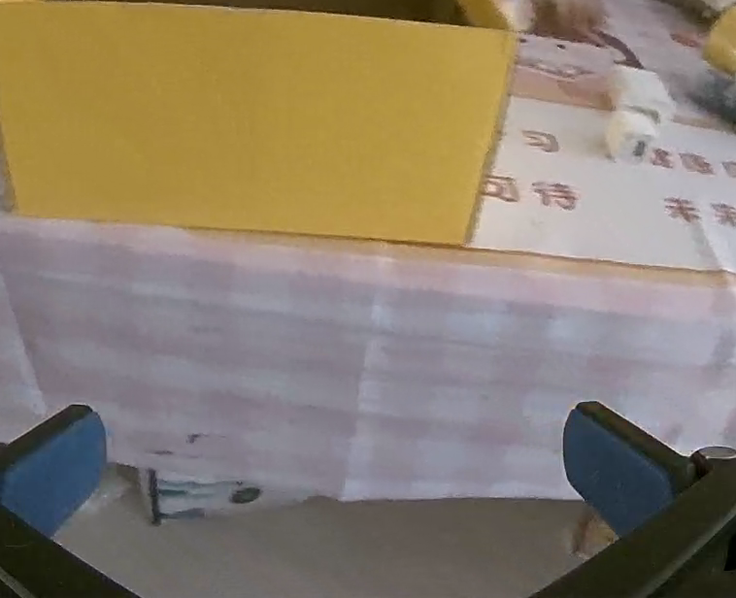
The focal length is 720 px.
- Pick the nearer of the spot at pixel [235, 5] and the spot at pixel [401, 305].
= spot at pixel [401, 305]
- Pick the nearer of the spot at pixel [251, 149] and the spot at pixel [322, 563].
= spot at pixel [251, 149]
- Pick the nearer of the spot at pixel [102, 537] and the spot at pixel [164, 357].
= spot at pixel [164, 357]
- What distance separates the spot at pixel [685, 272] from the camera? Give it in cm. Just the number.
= 38
